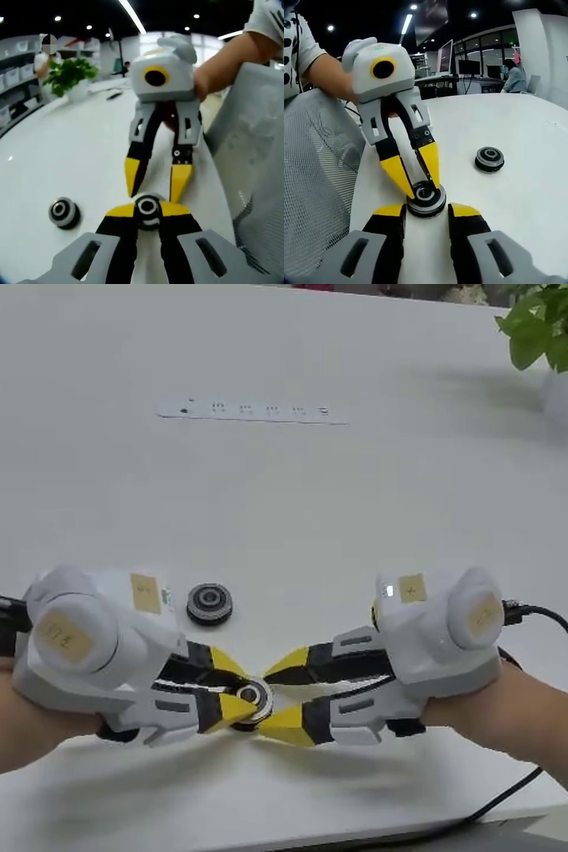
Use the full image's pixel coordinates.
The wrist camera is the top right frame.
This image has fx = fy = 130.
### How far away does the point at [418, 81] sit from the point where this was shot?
About 71.8 centimeters

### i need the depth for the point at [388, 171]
About 11.8 centimeters

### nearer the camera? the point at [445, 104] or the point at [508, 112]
The point at [508, 112]

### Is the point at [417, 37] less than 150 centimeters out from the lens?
Yes

